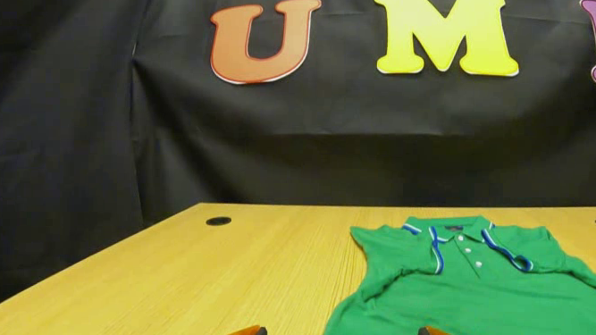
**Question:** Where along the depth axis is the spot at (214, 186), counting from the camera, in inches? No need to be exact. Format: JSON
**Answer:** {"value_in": 29}

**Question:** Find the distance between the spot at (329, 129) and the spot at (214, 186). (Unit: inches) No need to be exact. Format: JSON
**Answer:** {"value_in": 14}

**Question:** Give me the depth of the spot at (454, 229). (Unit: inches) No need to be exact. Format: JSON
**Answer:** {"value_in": 17}

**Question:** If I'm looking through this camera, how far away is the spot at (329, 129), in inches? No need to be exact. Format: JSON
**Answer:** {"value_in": 25}

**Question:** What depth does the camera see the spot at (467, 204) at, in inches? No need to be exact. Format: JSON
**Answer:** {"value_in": 23}

